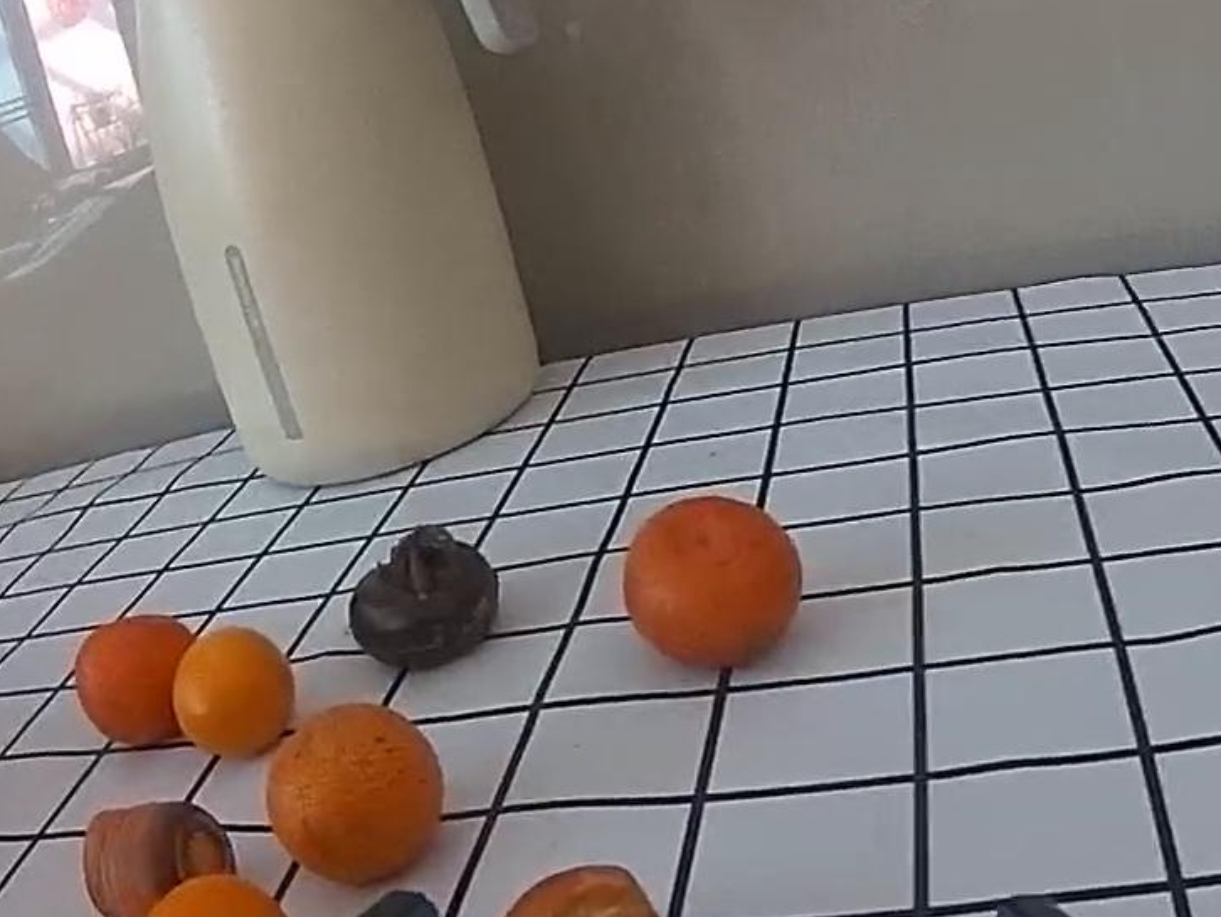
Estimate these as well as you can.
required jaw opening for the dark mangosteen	4.2 centimetres
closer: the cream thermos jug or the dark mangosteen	The dark mangosteen
